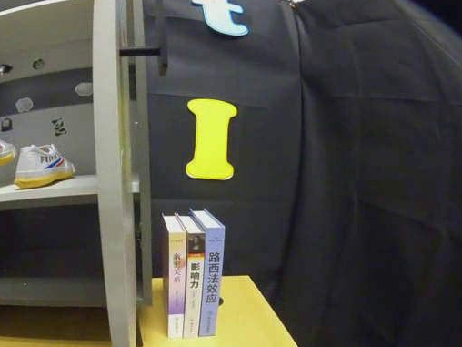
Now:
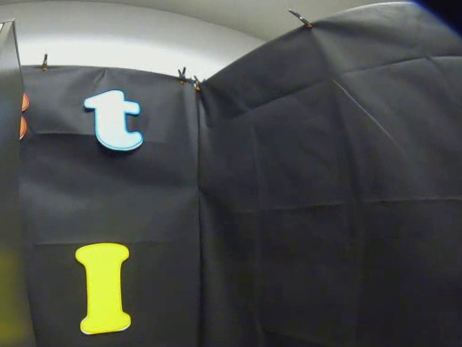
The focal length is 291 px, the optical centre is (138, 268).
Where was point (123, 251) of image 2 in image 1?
[231, 109]
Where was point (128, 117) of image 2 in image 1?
[233, 13]
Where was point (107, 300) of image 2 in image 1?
[214, 149]
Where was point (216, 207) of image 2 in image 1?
[317, 91]
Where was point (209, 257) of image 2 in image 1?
[309, 134]
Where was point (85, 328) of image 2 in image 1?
[190, 171]
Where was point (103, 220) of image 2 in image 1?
[213, 83]
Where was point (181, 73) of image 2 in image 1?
out of view
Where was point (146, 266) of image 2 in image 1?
[252, 127]
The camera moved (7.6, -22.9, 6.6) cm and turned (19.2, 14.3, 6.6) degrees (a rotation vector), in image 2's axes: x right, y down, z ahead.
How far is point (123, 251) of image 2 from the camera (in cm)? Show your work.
Match in image 1: (231, 109)
Lens distortion: too large to triangulate
Estimated depth ≈ 86.8 cm
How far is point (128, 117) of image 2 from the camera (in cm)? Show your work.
Match in image 1: (233, 13)
Lens distortion: too large to triangulate
Estimated depth ≈ 89.5 cm
